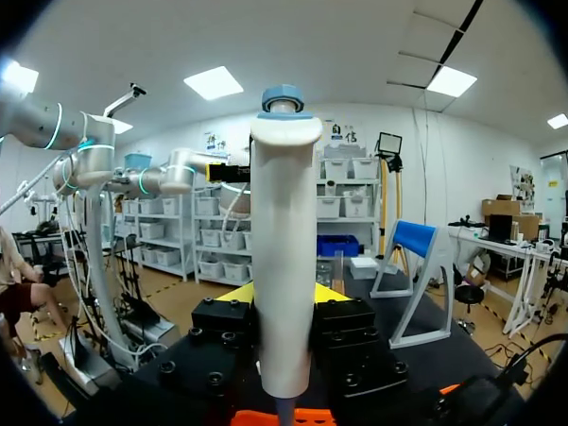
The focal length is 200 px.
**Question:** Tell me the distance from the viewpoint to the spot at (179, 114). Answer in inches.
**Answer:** Approximately 108.8 inches.

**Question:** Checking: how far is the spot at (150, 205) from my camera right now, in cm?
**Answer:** Approximately 275.1 centimetres.

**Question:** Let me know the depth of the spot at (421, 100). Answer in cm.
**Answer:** Approximately 206.5 centimetres.

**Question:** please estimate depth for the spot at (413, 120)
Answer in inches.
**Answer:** Approximately 91.7 inches.

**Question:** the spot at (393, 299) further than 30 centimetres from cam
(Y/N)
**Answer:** Y.

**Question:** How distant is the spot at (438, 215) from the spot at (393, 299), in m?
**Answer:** Approximately 2.584 metres.

